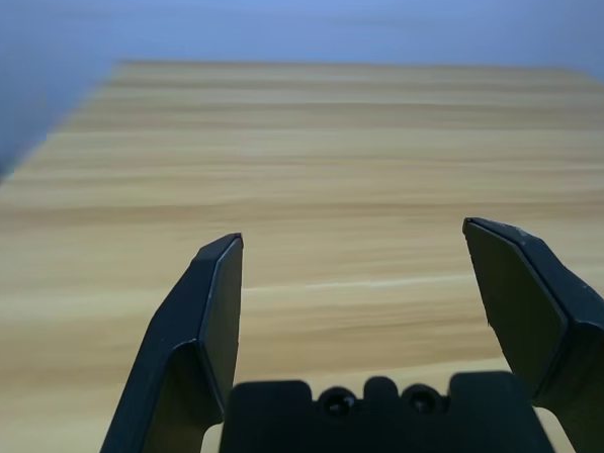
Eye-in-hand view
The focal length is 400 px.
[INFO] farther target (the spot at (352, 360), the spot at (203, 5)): spot at (203, 5)
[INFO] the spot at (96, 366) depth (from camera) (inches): 10.4
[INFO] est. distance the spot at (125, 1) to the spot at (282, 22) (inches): 12.0
